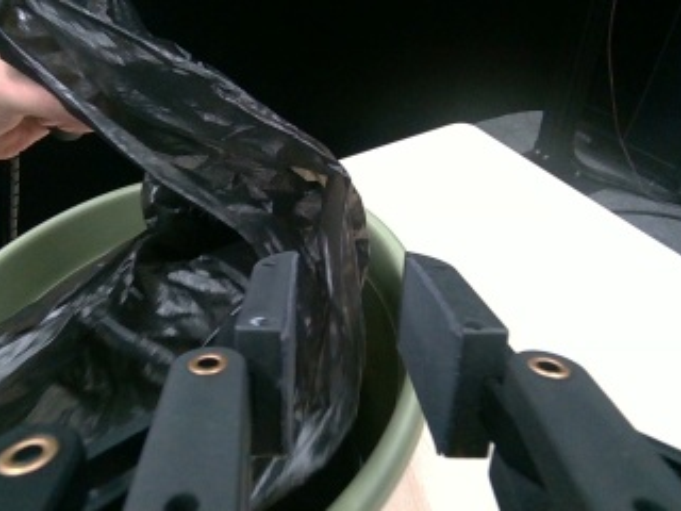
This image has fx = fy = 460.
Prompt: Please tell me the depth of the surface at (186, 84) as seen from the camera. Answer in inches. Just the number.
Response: 6.2

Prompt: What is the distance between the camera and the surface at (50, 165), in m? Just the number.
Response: 1.083

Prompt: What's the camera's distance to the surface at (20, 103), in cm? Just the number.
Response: 22.5

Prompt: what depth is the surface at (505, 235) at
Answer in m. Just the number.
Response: 0.498

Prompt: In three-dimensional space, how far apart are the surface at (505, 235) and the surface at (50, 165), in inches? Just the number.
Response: 42.6

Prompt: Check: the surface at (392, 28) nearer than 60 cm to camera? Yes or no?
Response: No

